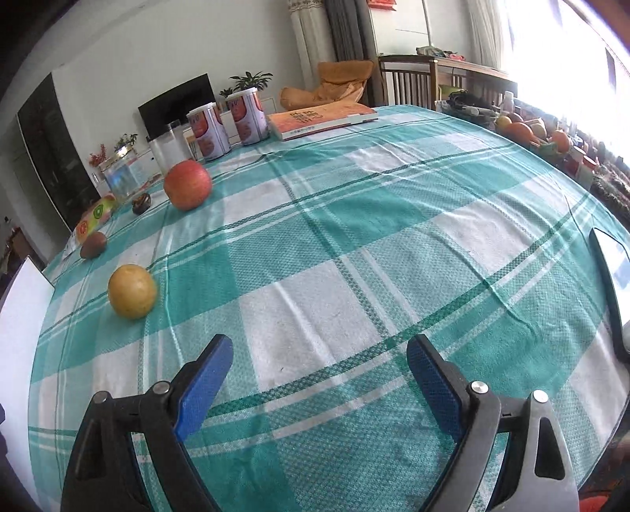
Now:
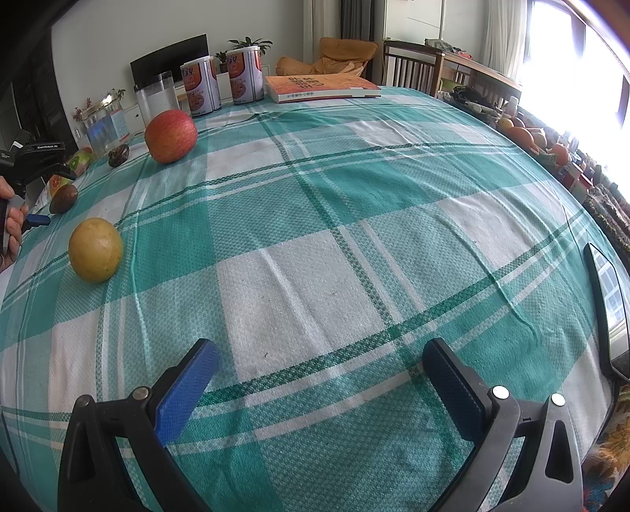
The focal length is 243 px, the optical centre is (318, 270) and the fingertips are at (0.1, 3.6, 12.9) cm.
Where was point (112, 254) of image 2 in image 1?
[148, 294]
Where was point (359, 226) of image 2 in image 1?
[358, 253]
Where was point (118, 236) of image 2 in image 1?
[151, 279]
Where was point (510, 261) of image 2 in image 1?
[506, 263]
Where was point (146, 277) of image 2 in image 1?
[179, 312]
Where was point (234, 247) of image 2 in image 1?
[253, 282]
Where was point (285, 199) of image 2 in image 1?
[294, 236]
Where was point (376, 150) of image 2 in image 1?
[374, 177]
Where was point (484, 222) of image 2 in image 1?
[479, 230]
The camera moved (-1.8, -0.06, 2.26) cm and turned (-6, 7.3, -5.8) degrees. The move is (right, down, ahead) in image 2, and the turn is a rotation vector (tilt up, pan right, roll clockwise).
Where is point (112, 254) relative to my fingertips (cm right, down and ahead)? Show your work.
Match in image 1: (148, 294)
Lens distortion: too large to triangulate
Depth by eye: about 12.8 cm
Right of the camera: about -14.9 cm
Down from the camera: about -1.2 cm
Offset = (right, down, depth) - fingertips = (-14.9, -1.2, 12.8) - (0.1, 3.6, 12.9) = (-15.0, -4.8, -0.1) cm
Between the fingers? no
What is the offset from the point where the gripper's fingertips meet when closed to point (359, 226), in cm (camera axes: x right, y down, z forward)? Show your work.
Match in image 1: (358, 253)
Lens distortion: small
Without the rotation = (358, 253) rotated by (6, -7.3, 5.8) degrees = (330, 230)
Disparity in x = 330 - 359 = -29 px
Pixels from centre = 330 - 318 = 12 px
Depth = (focal length * move right - pixels from centre * move ahead) / disparity = (243 * (-1.8) - 12 * 2.26) / (-29) = (-437.4 - 27.12) / (-29) = -464.52 / (-29) = 16.0 cm
Right of the camera = (x - centre x) * depth / focal length = (359 - 318) * 16.0 / 243 = 2.7 cm
Down from the camera = (y - centre y) * depth / focal length = (226 - 270) * 16.0 / 243 = -2.9 cm
Offset = (right, down, depth) - fingertips = (2.7, -2.9, 16.0) - (0.1, 3.6, 12.9) = (2.6, -6.5, 3.1) cm
Between the fingers? no
